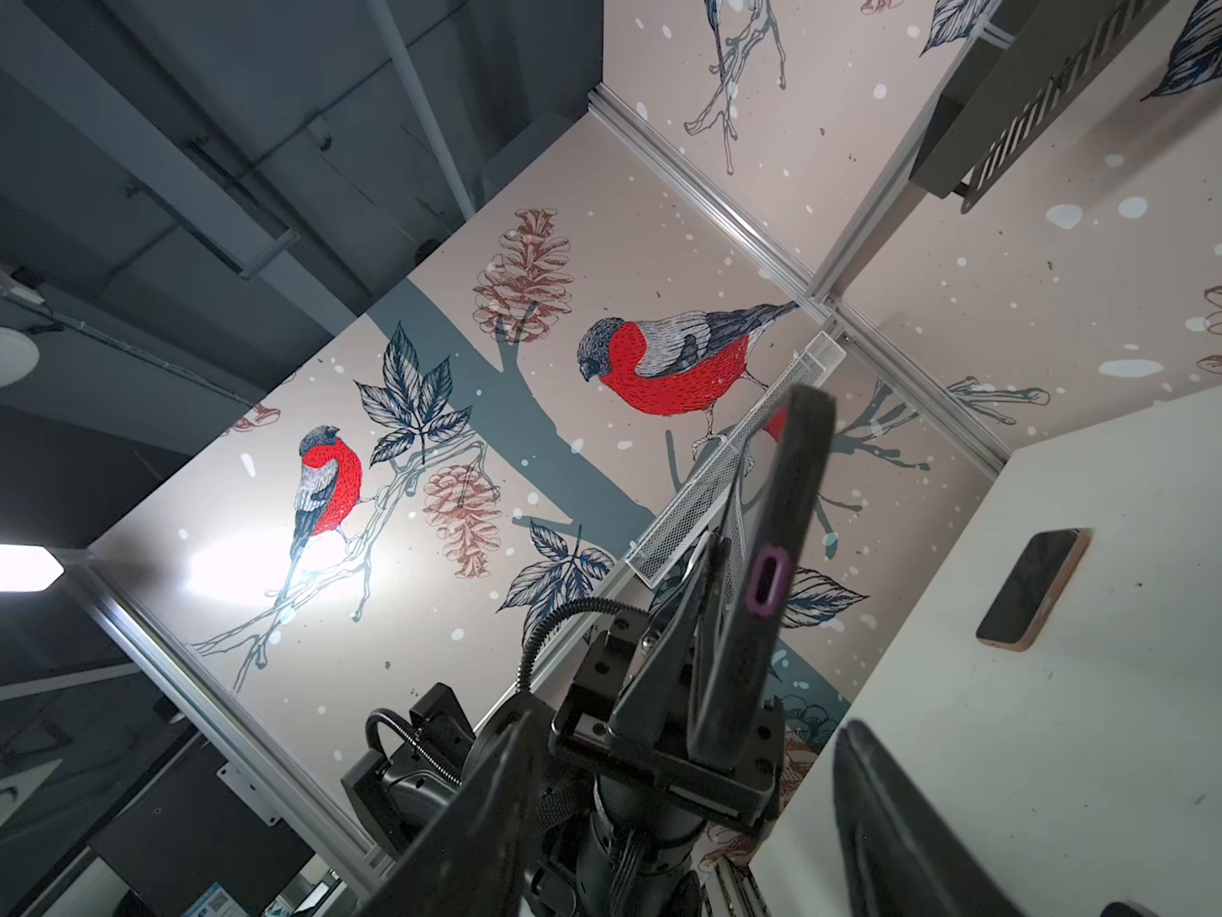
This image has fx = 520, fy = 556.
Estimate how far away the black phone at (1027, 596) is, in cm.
57.3
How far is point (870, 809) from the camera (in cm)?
7.3
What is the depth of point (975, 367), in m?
0.804
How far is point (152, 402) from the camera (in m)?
2.205
